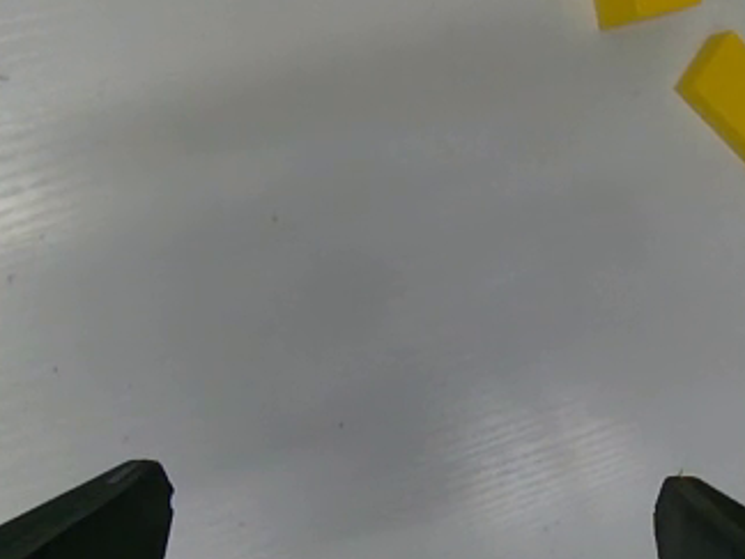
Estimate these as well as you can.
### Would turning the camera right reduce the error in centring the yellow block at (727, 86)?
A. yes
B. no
A

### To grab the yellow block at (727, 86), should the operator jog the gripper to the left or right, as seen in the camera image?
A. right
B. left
A

